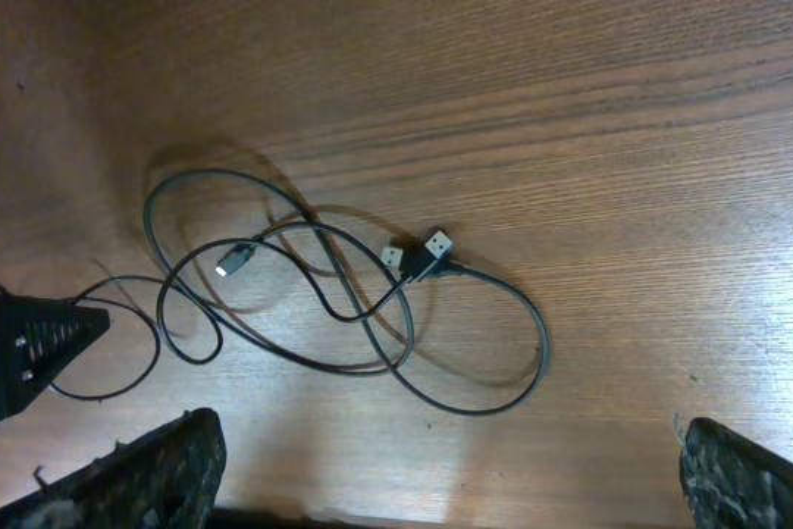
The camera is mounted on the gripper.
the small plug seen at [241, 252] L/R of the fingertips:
Left.
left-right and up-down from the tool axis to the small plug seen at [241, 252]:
15 centimetres left / 5 centimetres down.
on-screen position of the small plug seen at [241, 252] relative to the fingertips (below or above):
Above.
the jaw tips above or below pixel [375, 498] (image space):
Above.
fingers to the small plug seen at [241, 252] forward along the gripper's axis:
22 centimetres.
